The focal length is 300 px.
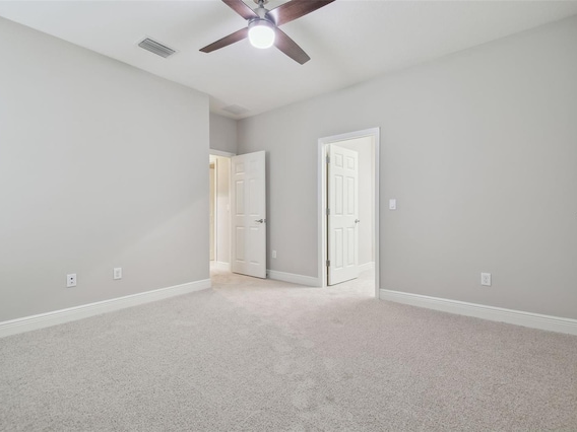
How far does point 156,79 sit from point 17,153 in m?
1.67

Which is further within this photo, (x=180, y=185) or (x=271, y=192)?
(x=271, y=192)

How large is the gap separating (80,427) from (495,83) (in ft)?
13.3

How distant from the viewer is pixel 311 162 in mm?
4275

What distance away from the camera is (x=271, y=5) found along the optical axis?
2364 mm

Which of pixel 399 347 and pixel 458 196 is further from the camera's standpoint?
pixel 458 196

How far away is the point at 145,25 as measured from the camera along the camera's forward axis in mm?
2620

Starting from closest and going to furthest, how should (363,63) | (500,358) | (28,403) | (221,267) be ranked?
(28,403) < (500,358) < (363,63) < (221,267)

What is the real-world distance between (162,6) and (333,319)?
3123mm

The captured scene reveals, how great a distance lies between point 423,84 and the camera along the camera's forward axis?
10.7ft

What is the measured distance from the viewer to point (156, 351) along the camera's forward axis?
7.43 feet

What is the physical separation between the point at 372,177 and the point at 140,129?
3993mm

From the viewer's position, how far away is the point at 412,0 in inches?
91.0

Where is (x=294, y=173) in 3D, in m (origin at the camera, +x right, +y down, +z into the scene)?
(0.08, -0.64, 4.47)

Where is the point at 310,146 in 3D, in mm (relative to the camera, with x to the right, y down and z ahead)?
(314, -1005, 4286)

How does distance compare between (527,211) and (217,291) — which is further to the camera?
(217,291)

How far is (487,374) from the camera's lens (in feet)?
6.28

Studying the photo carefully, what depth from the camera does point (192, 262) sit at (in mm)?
3972

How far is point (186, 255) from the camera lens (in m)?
3.91

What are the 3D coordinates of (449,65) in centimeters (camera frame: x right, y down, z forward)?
(168, -157, 310)

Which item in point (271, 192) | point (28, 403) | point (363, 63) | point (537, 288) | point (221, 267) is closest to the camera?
point (28, 403)

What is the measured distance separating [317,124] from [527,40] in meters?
2.33

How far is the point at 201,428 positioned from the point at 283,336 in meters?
1.15
